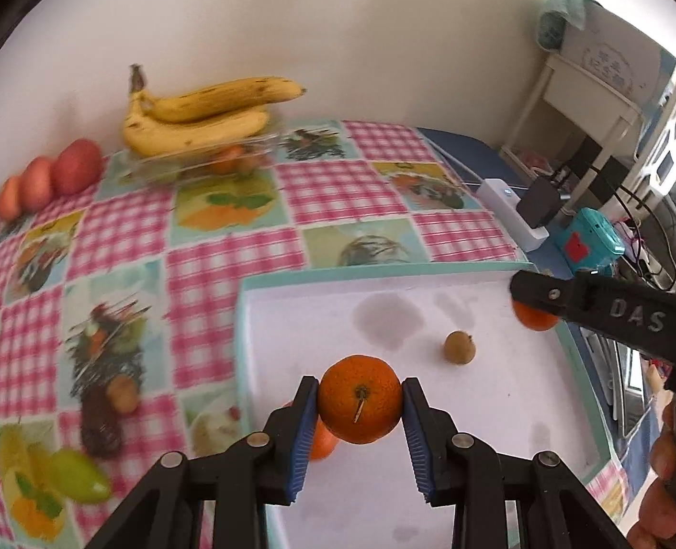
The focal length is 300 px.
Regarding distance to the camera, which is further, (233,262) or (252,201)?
(252,201)

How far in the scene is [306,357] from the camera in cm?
20.5

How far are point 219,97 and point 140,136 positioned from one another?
0.097 m

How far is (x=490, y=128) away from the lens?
1.746 ft

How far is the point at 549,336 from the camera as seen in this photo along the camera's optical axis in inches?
9.72

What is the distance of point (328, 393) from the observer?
10.2 centimetres

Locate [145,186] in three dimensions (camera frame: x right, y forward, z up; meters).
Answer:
(-0.237, 0.295, 0.115)

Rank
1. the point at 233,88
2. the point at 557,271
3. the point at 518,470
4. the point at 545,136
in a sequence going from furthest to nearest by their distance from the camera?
the point at 545,136 > the point at 557,271 > the point at 233,88 > the point at 518,470

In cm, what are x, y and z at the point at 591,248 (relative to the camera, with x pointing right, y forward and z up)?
(35.4, 29.9, 5.0)

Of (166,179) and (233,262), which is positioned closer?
(233,262)

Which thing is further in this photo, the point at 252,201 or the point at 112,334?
the point at 252,201

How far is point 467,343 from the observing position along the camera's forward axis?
0.676 ft

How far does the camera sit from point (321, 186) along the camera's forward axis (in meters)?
0.320

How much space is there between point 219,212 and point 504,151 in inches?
23.91

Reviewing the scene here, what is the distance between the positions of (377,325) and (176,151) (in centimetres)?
25.8

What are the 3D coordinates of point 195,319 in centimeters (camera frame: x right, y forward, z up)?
(-11.3, 21.0, -3.3)

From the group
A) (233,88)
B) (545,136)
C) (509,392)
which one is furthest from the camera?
(545,136)

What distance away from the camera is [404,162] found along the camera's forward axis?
400 millimetres

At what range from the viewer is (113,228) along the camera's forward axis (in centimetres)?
24.5

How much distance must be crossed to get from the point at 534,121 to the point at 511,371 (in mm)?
648

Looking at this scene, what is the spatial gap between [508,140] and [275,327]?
0.645m

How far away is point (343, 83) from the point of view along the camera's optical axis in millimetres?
401

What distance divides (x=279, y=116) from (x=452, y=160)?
0.279m
